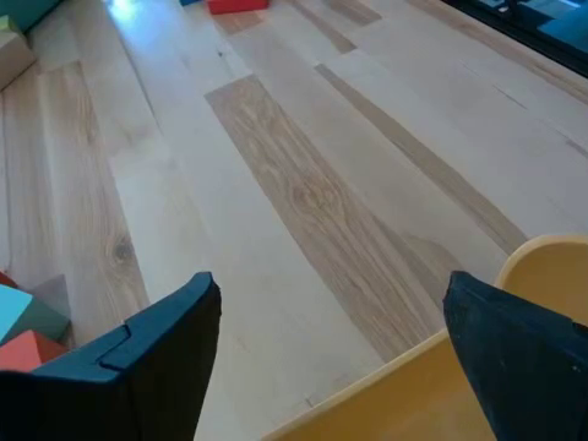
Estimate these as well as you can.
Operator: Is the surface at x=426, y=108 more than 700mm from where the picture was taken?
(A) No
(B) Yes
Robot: (A)
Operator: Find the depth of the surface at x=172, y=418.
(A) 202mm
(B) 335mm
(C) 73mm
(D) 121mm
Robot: (C)
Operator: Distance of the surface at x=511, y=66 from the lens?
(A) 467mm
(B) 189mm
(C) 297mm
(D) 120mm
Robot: (C)
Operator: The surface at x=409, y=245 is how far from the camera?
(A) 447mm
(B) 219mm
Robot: (B)
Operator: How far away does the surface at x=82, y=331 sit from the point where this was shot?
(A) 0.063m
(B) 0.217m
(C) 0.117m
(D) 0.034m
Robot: (B)
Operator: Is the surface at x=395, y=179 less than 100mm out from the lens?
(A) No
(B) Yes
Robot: (A)
